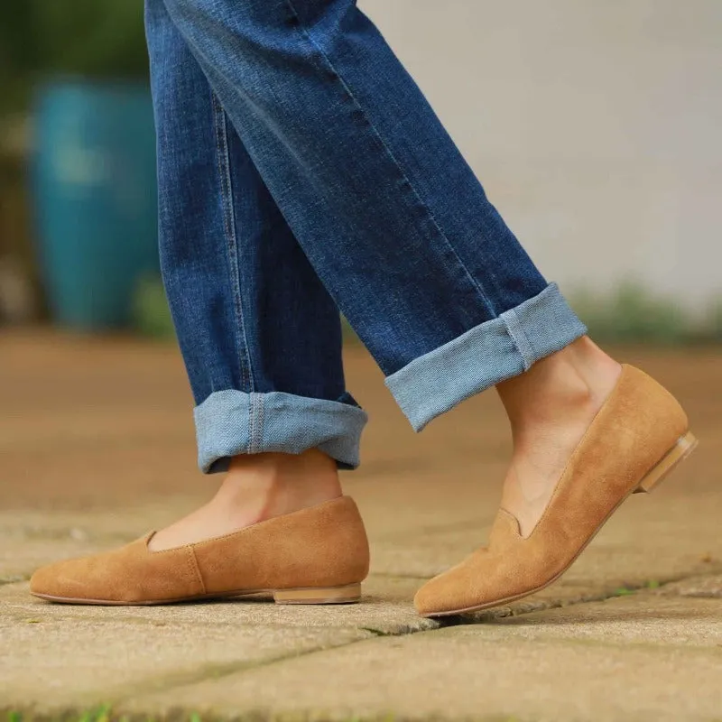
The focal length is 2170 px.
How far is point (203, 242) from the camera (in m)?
1.659
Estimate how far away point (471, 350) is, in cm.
148.4
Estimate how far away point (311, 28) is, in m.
1.483
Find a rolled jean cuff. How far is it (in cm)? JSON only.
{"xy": [485, 356], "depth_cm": 148.1}
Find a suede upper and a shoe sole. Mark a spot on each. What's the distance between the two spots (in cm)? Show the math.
Suede upper: at (222, 561), depth: about 163.6 cm
Shoe sole: at (277, 594), depth: about 164.4 cm
Difference in the image plane: about 4.8 cm
Depth difference = 164.4 - 163.6 = 0.8 cm
Total distance = sqrt(difference in the image plane^2 + depth difference^2) = sqrt(4.8^2 + 0.8^2) = 4.9 cm
